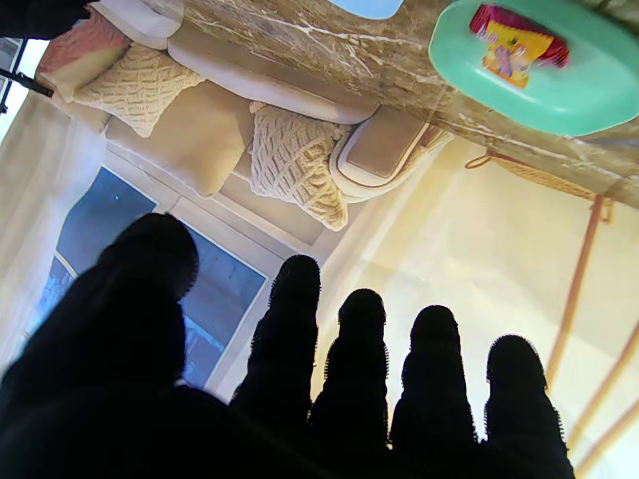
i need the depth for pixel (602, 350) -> 38.2 cm
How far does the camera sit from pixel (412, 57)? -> 34.7 cm
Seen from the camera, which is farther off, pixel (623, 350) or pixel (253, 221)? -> pixel (253, 221)
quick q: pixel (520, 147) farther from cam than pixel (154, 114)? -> no
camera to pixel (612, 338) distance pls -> 38.1 cm
